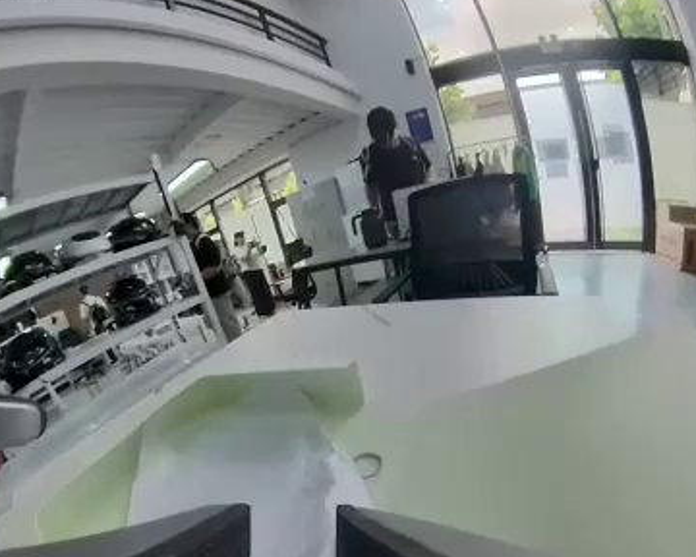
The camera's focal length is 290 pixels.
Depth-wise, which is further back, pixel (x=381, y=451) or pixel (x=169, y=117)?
pixel (x=169, y=117)
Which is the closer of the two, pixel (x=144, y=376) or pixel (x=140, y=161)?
pixel (x=144, y=376)
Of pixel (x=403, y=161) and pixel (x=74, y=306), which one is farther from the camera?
pixel (x=74, y=306)
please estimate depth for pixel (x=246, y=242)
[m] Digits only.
5.00
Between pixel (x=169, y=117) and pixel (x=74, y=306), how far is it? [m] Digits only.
4.19
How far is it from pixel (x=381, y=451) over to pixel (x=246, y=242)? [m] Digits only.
5.15
